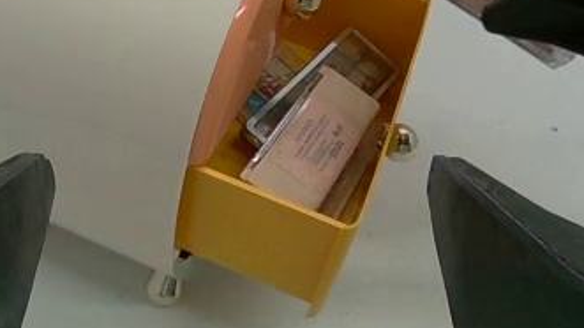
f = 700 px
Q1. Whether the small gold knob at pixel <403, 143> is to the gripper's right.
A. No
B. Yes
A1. B. Yes

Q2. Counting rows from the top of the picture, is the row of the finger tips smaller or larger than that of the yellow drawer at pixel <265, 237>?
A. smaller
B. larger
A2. A. smaller

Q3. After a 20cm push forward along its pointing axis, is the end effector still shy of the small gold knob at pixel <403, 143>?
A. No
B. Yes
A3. A. No

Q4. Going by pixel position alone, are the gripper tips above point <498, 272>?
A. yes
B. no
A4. A. yes

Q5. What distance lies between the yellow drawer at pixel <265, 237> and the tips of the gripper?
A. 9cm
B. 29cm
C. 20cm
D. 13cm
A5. C. 20cm

